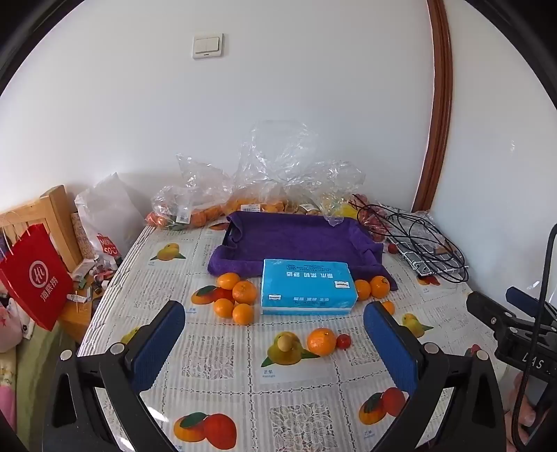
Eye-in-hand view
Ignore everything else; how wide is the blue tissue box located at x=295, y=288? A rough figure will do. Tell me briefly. Maybe 9 cm.
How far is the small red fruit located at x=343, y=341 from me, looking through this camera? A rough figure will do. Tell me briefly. Looks like 29 cm.
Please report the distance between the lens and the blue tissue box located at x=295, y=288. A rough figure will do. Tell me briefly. I'd say 32 cm.
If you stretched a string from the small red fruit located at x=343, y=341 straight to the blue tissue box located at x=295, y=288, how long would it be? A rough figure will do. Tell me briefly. My estimate is 11 cm.
